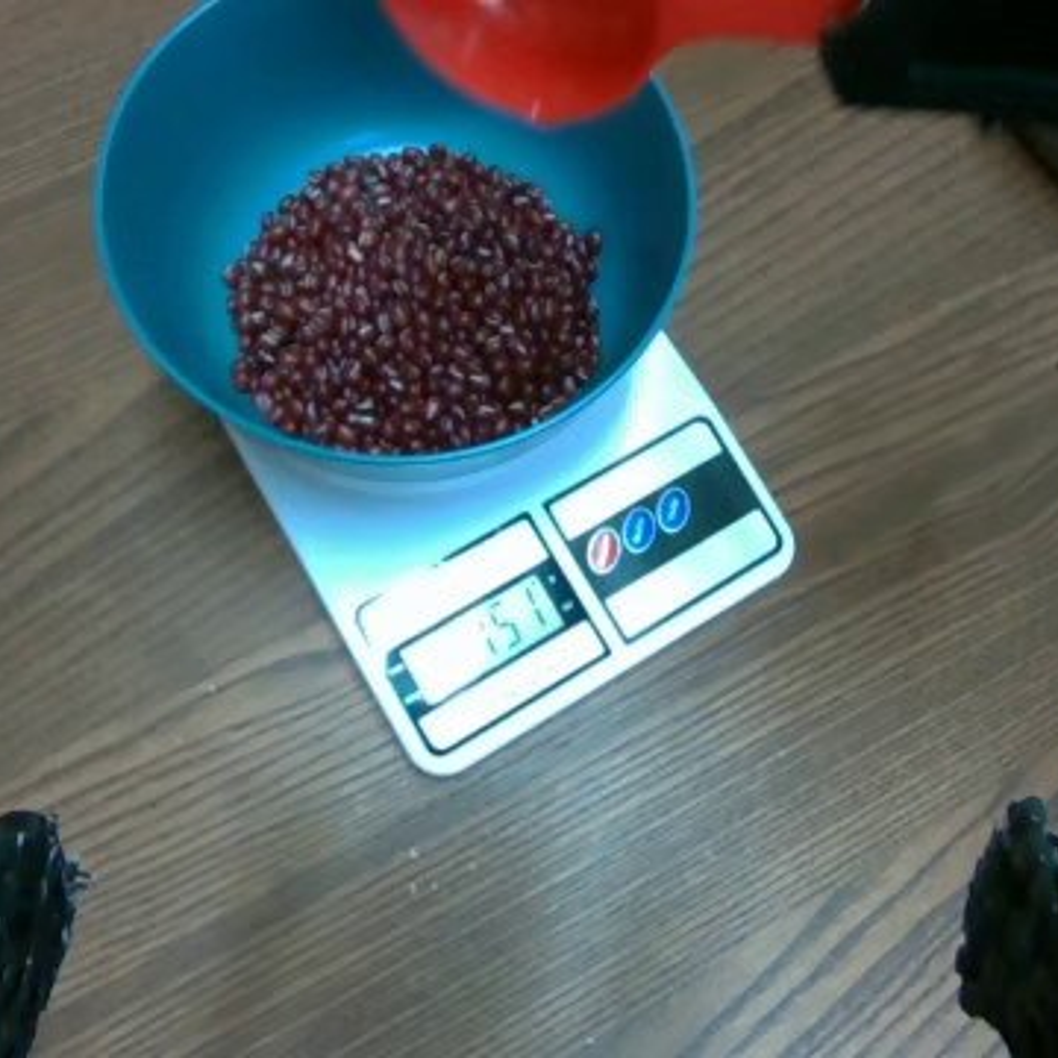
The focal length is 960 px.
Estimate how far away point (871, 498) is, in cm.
35.8
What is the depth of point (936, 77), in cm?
17.5
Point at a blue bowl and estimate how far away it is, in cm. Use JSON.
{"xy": [280, 86], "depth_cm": 31.3}
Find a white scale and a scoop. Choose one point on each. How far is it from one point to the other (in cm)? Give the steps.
White scale: at (509, 577), depth ≈ 32.1 cm
Scoop: at (548, 57), depth ≈ 20.9 cm
Difference in the image plane ≈ 12.0 cm
Depth difference = 32.1 - 20.9 = 11.2 cm
Distance = √(difference in the image plane² + depth difference²) = √(12.0² + 11.2²) = 16.4 cm
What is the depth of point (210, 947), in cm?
30.0
